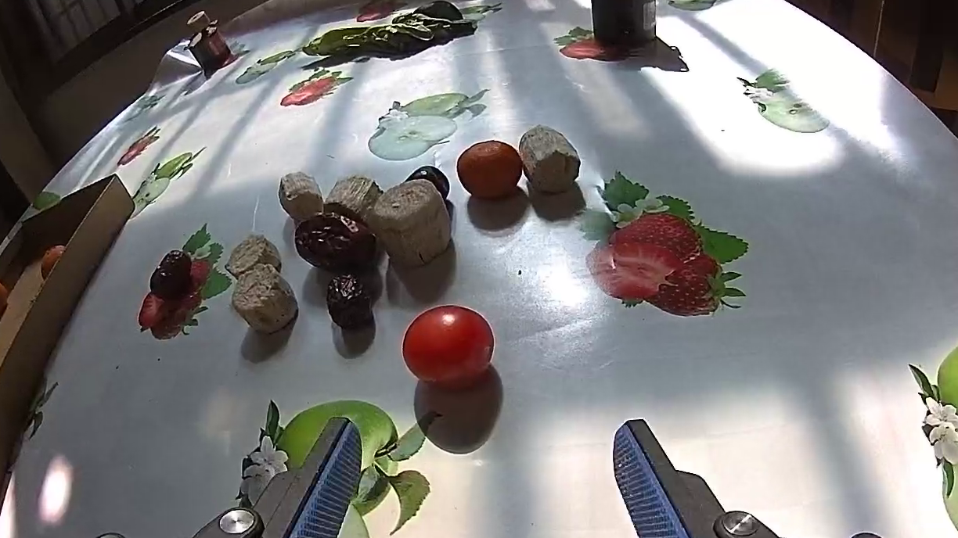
Depth to the tomato at pixel (x=446, y=347), please. (in cm) Round it. Reply in plain English.
Roughly 16 centimeters.
Not the length, the width: how wide is the tomato at pixel (x=446, y=347)? (in cm) Round it. Reply in plain English.
About 3 centimeters, judging by the image.
